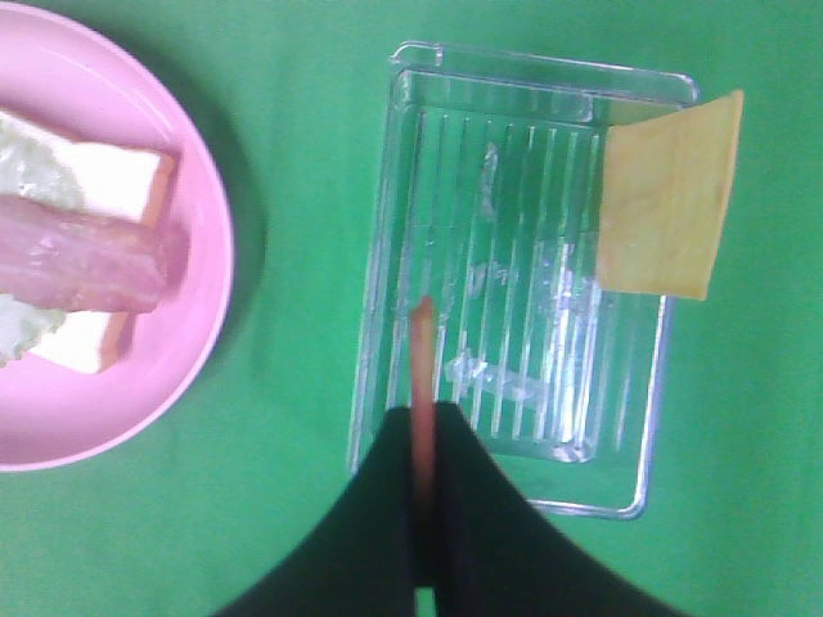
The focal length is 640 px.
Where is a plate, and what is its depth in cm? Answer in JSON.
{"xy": [67, 77], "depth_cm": 29.9}
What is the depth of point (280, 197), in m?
0.317
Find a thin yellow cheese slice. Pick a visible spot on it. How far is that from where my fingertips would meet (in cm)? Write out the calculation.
Where the fingertips would meet: at (412, 451), depth ≈ 12.0 cm
Thin yellow cheese slice: at (666, 163), depth ≈ 28.3 cm
Forward = object depth - fingertip depth = 28.3 - 12.0 = 16.3 cm
Right of the fingertips ≈ 11.1 cm
Down from the fingertips ≈ -8.4 cm
Distance = sqrt(forward^2 + right^2 + down^2) = sqrt(16.3^2 + 11.1^2 + (-8.4)^2) = 21.4 cm
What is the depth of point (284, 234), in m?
0.319
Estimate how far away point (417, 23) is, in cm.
31.4
